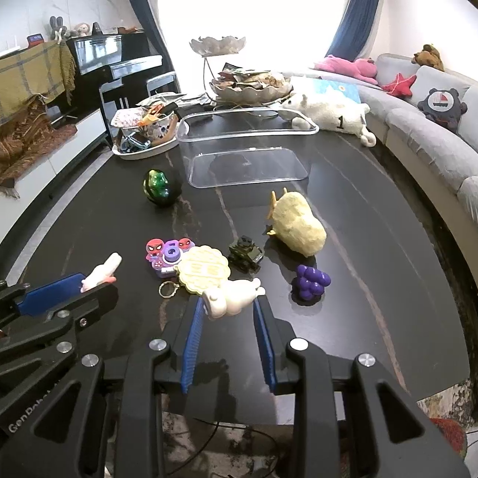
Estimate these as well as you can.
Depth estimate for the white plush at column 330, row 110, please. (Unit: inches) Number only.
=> 20
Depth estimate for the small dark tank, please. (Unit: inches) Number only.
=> 10
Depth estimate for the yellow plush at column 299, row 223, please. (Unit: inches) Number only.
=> 9
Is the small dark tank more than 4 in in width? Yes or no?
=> No
